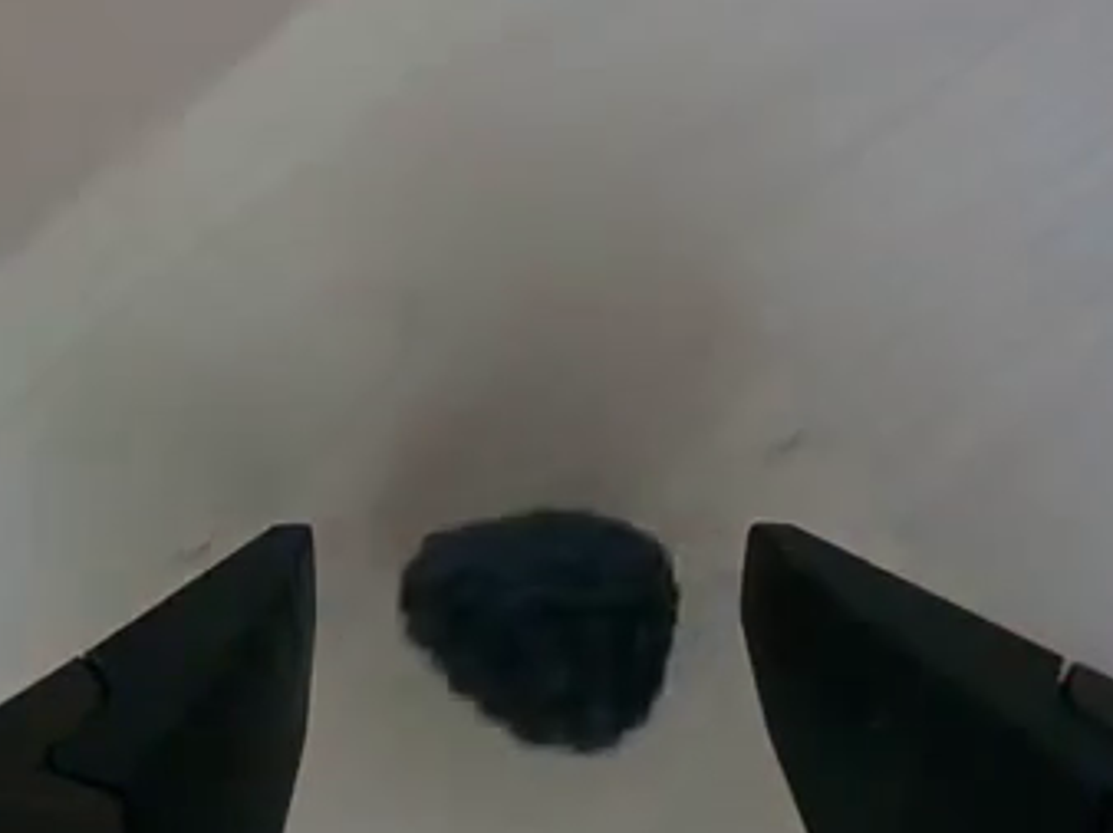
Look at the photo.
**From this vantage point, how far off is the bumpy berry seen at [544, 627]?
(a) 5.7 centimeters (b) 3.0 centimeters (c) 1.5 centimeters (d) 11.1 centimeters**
d

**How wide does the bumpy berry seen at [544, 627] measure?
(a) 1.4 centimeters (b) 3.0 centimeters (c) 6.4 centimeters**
b

